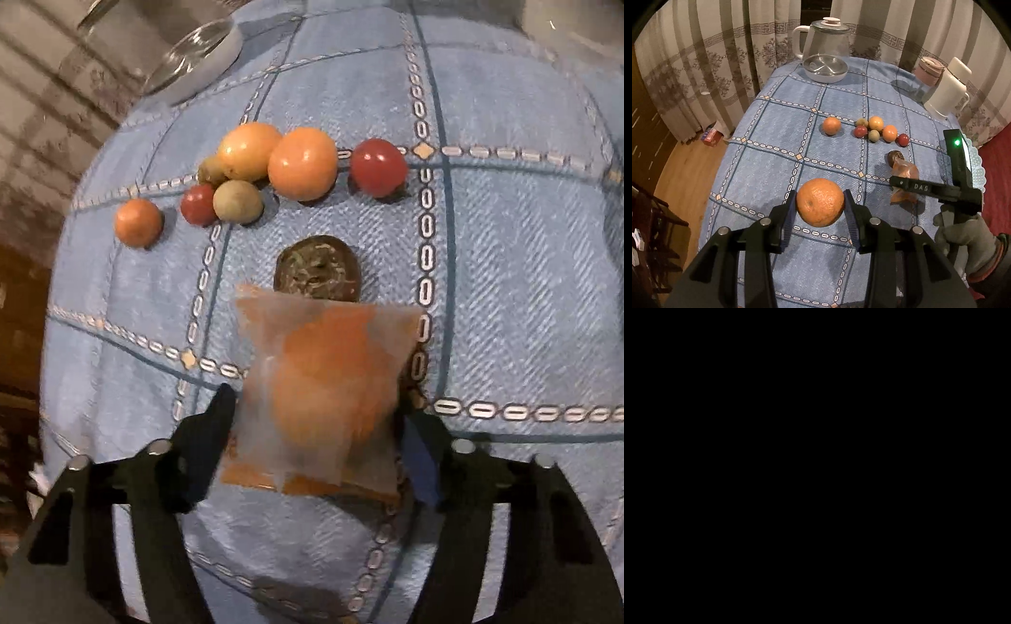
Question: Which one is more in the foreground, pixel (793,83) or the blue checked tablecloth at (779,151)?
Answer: blue checked tablecloth at (779,151)

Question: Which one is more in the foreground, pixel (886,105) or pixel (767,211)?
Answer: pixel (767,211)

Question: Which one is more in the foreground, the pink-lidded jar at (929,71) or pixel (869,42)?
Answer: pink-lidded jar at (929,71)

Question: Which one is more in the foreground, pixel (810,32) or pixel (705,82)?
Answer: pixel (810,32)

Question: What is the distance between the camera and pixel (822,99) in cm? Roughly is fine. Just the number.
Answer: 37

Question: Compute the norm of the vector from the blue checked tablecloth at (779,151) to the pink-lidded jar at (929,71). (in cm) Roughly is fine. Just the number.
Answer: 49

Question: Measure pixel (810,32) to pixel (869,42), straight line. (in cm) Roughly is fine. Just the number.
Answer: 31

